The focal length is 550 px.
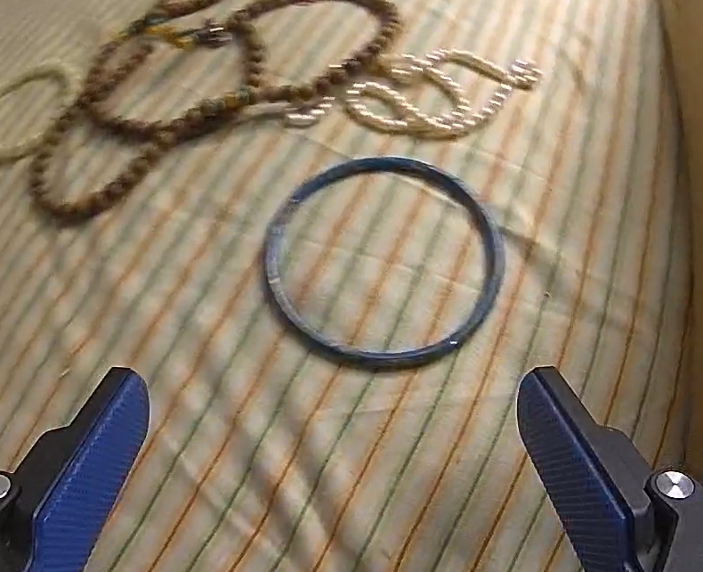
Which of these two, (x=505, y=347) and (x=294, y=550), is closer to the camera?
(x=294, y=550)

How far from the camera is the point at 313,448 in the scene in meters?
0.137

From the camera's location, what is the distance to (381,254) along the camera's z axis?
160 mm

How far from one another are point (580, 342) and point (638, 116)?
3.82 inches

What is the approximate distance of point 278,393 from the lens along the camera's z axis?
144 millimetres

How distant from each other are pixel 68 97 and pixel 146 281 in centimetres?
10.1

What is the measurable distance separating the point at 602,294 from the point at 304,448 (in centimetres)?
9.5

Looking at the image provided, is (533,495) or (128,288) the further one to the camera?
(128,288)

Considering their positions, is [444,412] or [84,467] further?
[444,412]

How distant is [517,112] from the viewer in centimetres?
18.3

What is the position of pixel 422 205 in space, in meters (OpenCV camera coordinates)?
(0.022, -0.025, 0.167)

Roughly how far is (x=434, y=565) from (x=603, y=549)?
0.062 m

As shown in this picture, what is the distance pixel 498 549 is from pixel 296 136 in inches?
5.64

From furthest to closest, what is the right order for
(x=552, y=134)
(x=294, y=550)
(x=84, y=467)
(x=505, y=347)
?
(x=552, y=134), (x=505, y=347), (x=294, y=550), (x=84, y=467)

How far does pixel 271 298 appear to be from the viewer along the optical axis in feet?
0.514

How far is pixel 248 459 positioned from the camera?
137mm

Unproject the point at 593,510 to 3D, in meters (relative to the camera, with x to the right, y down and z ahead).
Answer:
(0.038, 0.037, 0.076)

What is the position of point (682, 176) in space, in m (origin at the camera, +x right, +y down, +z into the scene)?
(0.118, -0.035, 0.166)

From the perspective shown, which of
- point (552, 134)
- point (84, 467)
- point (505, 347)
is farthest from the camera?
point (552, 134)

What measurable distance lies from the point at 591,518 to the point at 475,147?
0.428ft

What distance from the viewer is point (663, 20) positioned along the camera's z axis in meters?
0.207

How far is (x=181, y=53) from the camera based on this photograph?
209 mm

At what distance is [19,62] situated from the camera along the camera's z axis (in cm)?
21.5
